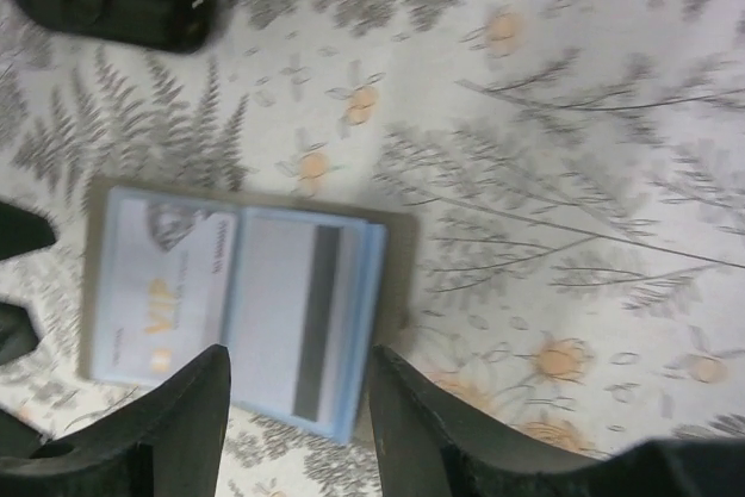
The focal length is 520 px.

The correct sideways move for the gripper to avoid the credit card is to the right.
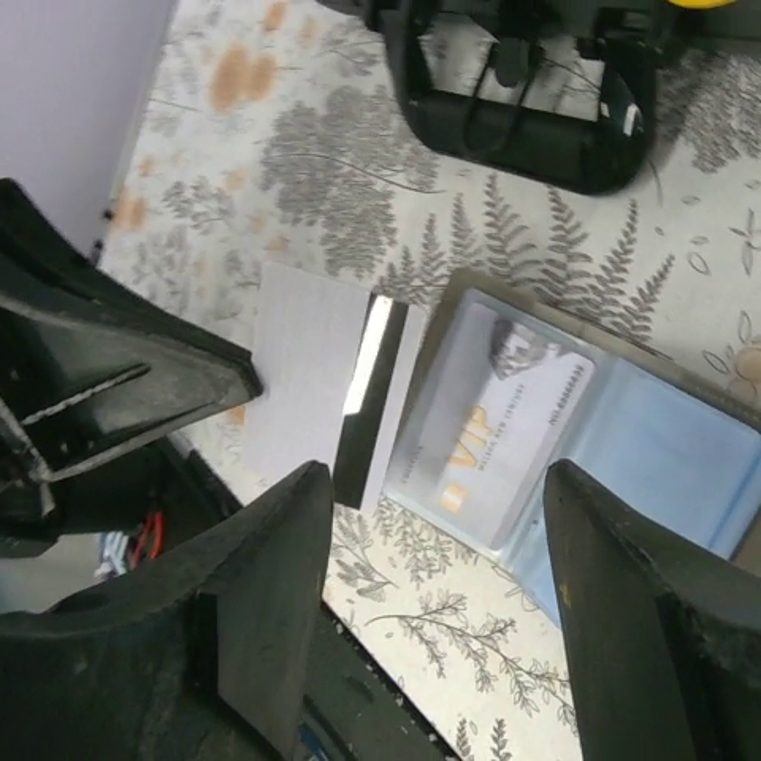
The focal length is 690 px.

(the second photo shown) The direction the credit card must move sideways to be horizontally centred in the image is left.
